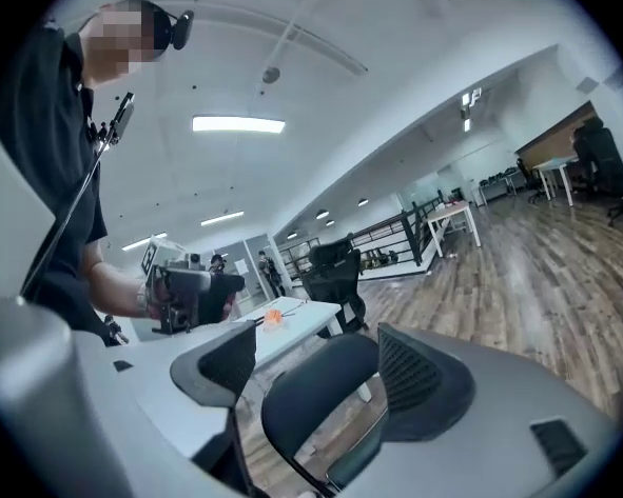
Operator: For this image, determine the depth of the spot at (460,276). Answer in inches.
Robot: Maybe 62.9 inches.
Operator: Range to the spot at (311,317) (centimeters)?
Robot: The camera is 79.2 centimeters from the spot at (311,317).
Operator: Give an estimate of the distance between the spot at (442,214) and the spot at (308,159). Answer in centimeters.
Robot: Approximately 312.8 centimeters.
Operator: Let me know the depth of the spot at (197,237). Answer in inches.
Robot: About 178.2 inches from the camera.
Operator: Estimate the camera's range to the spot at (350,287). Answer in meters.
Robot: 1.261 meters, roughly.
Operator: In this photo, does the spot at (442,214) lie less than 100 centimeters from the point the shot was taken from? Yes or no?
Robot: No
